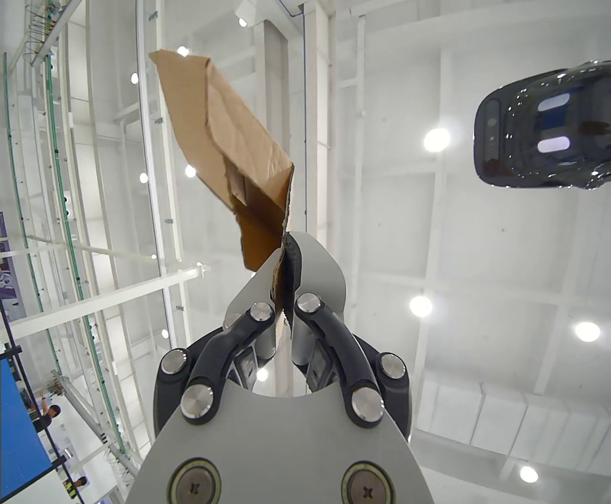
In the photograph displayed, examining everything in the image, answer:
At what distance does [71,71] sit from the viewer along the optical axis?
390.9cm

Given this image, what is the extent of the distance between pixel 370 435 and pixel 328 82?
138.55 inches

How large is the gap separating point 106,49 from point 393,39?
4.93 m

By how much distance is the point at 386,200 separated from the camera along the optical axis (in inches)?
123.41

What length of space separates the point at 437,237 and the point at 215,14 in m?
4.49

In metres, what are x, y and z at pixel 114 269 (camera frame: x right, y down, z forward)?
(-3.627, 0.498, 4.731)

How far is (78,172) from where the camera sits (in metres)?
4.11

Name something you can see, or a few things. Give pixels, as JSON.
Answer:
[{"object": "carton", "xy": [228, 142]}]

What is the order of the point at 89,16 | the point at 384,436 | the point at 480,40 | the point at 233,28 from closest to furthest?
the point at 384,436 → the point at 480,40 → the point at 233,28 → the point at 89,16

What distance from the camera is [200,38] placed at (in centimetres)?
344.2

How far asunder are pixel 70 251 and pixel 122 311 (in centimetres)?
149.0

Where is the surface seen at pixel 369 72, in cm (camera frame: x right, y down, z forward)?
(98.6, -212.1, 268.4)

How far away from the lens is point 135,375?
5017 mm

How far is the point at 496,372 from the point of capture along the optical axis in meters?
3.10

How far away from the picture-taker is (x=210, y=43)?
3.40 m

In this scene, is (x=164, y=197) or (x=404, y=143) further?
(x=164, y=197)

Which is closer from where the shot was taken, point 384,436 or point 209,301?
point 384,436

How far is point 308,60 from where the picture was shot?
2569 millimetres
